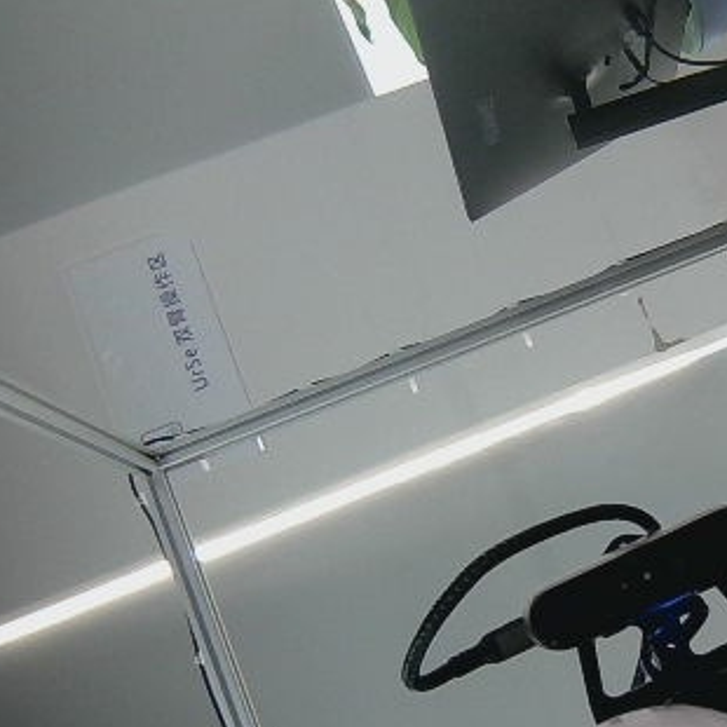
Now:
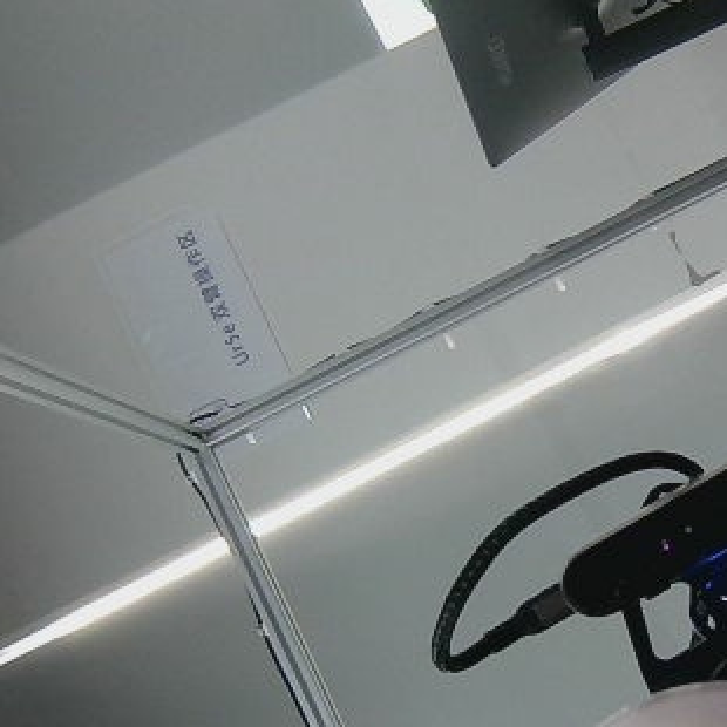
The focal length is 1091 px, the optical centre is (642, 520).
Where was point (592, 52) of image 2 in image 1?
[577, 121]
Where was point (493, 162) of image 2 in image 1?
[472, 216]
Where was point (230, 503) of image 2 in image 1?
[178, 527]
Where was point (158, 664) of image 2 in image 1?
[85, 686]
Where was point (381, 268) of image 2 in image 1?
[351, 307]
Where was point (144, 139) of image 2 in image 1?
[125, 159]
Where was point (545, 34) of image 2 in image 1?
[534, 99]
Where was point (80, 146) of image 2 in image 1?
[60, 160]
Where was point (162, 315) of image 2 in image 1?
[126, 334]
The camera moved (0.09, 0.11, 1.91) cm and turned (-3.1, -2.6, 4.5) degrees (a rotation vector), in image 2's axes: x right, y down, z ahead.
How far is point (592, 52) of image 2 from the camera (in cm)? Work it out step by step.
In image 1: (577, 121)
Lens distortion: small
Corrected for the turn = (577, 121) rotated by (3.1, 2.6, -4.5) degrees = (592, 58)
Parallax in y = 58 - 52 = 6 px, too small to triangulate
Depth: about 123.1 cm
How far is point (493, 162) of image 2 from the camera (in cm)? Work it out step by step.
In image 1: (472, 216)
Lens distortion: small
Corrected for the turn = (472, 216) rotated by (3.1, 2.6, -4.5) degrees = (494, 166)
Parallax in y = 166 - 162 = 4 px, too small to triangulate
Depth: about 139.4 cm
